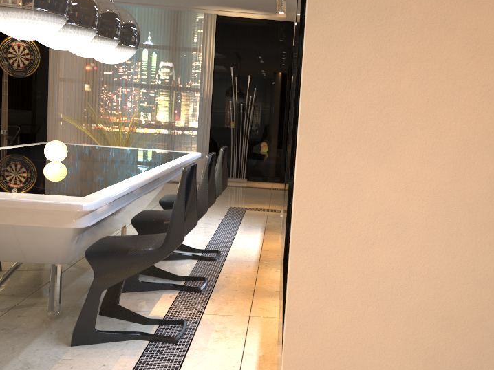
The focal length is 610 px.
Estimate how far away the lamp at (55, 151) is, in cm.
358.0
